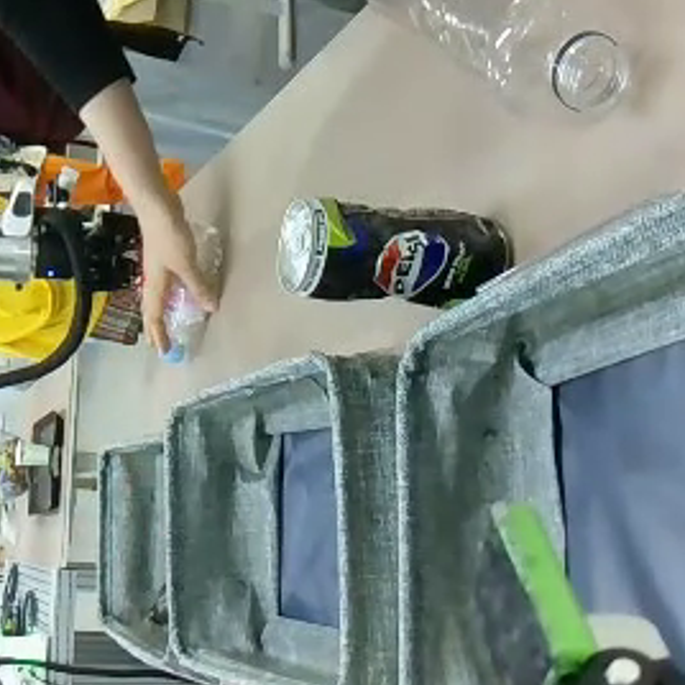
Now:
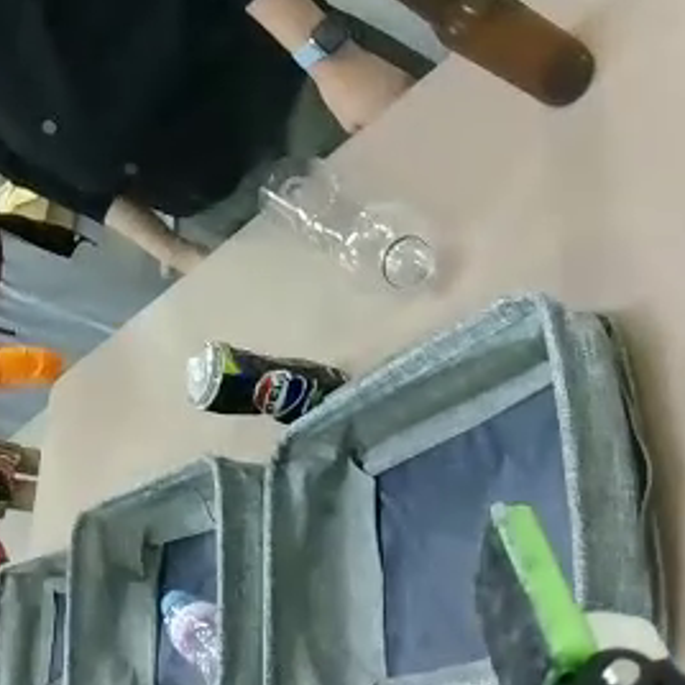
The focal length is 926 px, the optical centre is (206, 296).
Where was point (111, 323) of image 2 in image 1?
[230, 126]
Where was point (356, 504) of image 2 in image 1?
[526, 425]
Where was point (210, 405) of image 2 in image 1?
[314, 290]
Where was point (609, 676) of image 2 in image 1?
on the gripper
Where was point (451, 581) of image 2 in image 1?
[665, 559]
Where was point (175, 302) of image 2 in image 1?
[279, 120]
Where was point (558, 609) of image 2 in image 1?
on the gripper
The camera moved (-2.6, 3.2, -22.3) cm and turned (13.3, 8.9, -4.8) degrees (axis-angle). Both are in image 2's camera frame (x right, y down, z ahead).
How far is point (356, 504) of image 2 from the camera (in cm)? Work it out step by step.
Match in image 1: (526, 425)
Lens distortion: too large to triangulate
Depth by eye ≈ 69.1 cm
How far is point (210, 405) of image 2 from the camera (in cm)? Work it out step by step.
Match in image 1: (314, 290)
Lens distortion: small
Corrected for the turn = (314, 290) rotated by (-13.3, -8.9, 4.8) degrees = (161, 511)
Parallax in y = 511 − 405 = 106 px
Pixels from centre = 511 − 296 = 215 px
Depth = (focal length × move down − pixels from centre × move ahead) / parallax = (926 × 3.2 − 215 × (-22.3)) / 106 = (2963.2 − (-4794.5)) / 106 = 7757.7 / 106 = 73.2 cm
